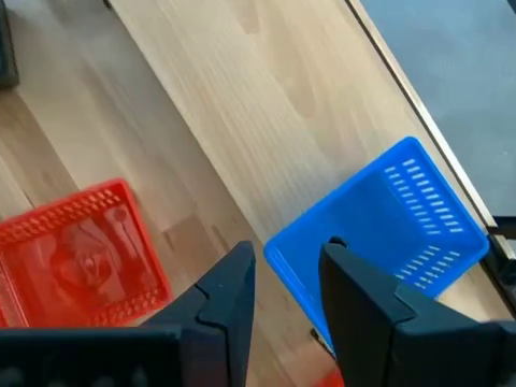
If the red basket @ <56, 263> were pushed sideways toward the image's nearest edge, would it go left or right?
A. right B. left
B.
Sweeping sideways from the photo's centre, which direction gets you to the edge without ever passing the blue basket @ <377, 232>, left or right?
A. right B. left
B.
